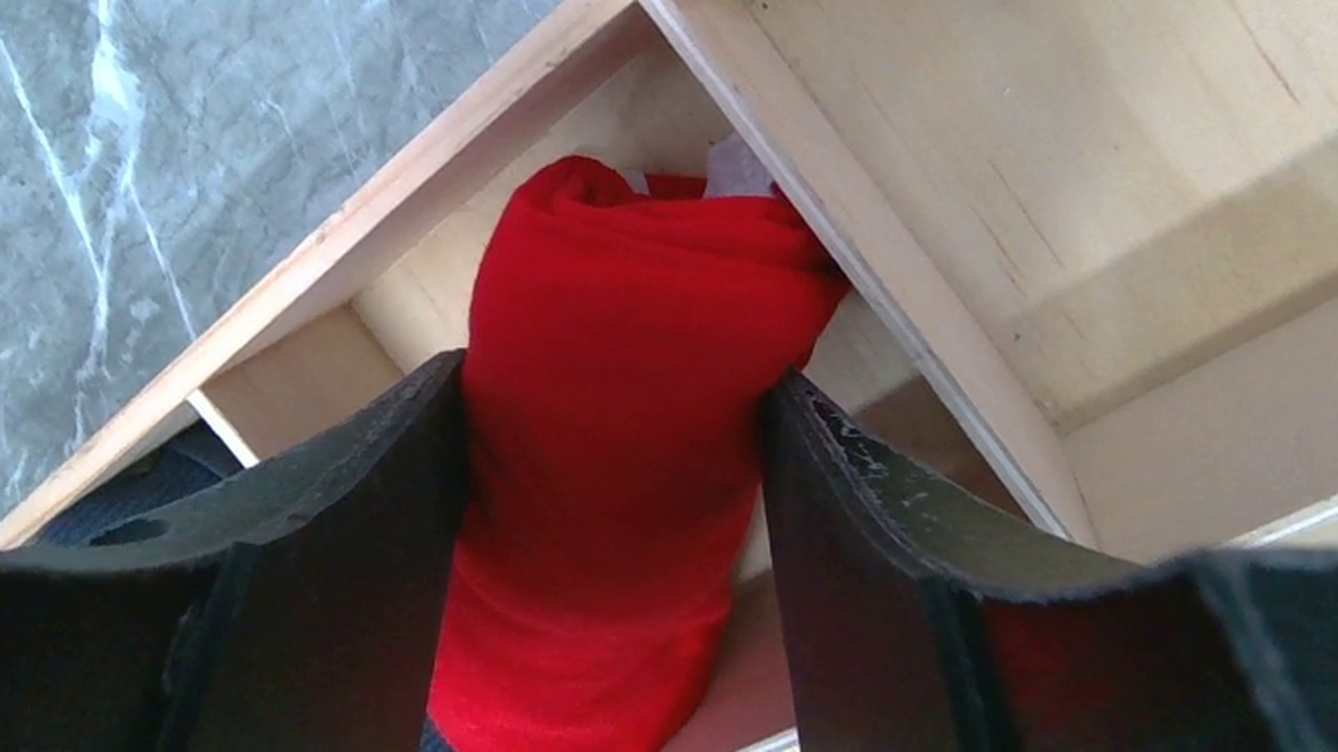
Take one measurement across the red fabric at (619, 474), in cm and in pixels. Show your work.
Real span ~ 4.5 cm
Opposite edges: (469, 421), (749, 520)
Apparent span = sqrt((749 - 469)**2 + (520 - 421)**2) = 297 px
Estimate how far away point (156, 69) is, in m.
0.195
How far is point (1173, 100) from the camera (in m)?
0.144
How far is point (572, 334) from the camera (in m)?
0.119
